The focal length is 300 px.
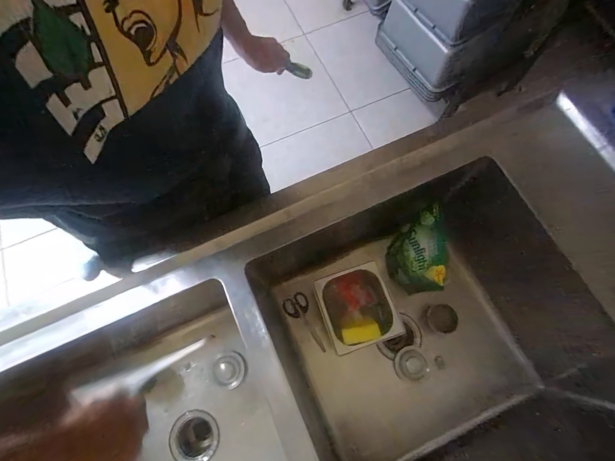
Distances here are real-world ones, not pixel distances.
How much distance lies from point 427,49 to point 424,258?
0.95 meters

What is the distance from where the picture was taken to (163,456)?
2.506ft

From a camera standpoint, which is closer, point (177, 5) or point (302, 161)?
point (177, 5)

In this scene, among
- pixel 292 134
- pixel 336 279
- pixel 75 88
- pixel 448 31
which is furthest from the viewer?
pixel 292 134

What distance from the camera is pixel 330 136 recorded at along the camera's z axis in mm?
1786

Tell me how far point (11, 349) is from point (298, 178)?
1.56 metres

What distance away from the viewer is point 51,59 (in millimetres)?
152

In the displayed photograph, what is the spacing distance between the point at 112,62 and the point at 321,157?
1.70m

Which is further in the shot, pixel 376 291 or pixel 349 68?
pixel 349 68

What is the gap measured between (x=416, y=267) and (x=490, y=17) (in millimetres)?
852

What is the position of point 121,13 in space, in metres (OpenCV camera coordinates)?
(-0.101, -0.119, 0.166)

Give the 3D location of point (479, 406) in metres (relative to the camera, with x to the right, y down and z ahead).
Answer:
(0.327, 0.334, 0.577)

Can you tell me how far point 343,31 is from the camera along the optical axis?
1.76 m

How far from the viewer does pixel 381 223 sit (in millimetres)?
781

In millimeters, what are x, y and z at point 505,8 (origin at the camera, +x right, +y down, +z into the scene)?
(587, -659, 902)

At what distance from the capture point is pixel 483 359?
58.9 cm

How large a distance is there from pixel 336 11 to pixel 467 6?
99.4cm

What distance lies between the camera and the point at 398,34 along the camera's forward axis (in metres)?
1.29

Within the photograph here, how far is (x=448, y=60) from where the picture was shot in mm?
1111

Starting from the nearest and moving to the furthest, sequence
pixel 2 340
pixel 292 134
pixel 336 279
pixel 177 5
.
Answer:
pixel 177 5 → pixel 2 340 → pixel 336 279 → pixel 292 134

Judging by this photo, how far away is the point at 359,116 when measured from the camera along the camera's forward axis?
1.67 meters

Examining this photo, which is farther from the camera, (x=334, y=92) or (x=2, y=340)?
(x=334, y=92)

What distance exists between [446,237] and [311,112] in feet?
4.68
